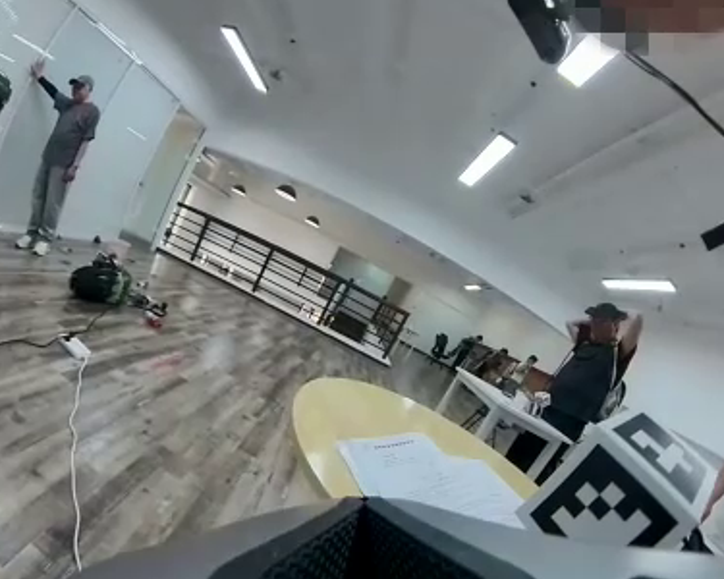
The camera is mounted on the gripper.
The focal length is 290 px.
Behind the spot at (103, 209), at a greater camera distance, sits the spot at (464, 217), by 1.6 m.
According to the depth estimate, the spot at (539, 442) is 1.6 m from the camera.
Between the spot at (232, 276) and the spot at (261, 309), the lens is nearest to the spot at (261, 309).
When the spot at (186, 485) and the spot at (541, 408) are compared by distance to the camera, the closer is the spot at (186, 485).
